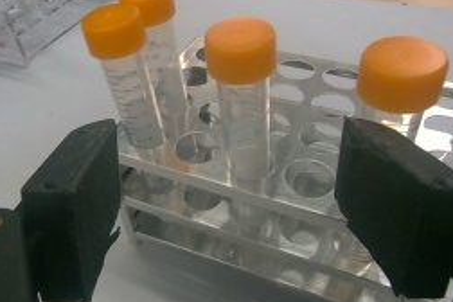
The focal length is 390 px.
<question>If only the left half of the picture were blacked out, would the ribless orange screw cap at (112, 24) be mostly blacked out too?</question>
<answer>yes</answer>
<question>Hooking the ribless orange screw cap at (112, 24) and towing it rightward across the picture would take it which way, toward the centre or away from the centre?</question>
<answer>toward the centre</answer>
